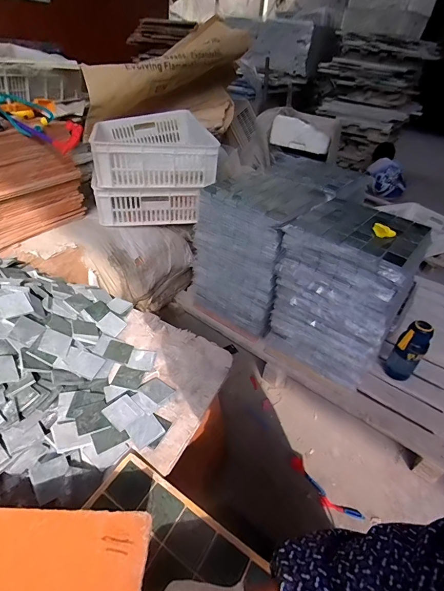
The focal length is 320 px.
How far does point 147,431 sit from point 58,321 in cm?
31.4

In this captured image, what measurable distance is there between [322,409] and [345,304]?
16.30 inches

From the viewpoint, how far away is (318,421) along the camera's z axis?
1.095 meters

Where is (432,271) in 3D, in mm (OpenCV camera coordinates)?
(1467, -170, 2253)

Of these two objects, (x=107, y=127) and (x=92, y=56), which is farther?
(x=92, y=56)

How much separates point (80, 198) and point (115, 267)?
297 mm

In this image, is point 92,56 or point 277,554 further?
point 92,56

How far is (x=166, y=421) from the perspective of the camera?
1.789ft

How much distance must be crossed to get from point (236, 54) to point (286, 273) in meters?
1.533

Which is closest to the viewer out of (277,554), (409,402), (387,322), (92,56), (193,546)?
(277,554)

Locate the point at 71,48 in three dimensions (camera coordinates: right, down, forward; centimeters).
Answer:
(-104.1, -170.2, 222.9)

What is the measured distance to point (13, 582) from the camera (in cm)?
32.6

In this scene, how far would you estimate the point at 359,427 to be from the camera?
1079 mm

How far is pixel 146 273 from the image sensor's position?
120.9 cm

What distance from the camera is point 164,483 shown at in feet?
1.531

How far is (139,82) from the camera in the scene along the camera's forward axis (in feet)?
4.972

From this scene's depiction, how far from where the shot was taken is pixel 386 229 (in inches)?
36.49

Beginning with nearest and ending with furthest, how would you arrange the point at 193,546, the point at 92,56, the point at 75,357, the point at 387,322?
the point at 193,546 < the point at 75,357 < the point at 387,322 < the point at 92,56

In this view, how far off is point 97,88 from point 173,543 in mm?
1647

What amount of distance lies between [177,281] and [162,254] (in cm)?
20.1

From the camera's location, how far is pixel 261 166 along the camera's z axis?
2.046m

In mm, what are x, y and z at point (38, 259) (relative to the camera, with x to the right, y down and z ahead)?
(-573, -111, 1007)

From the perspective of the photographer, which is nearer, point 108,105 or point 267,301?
point 267,301
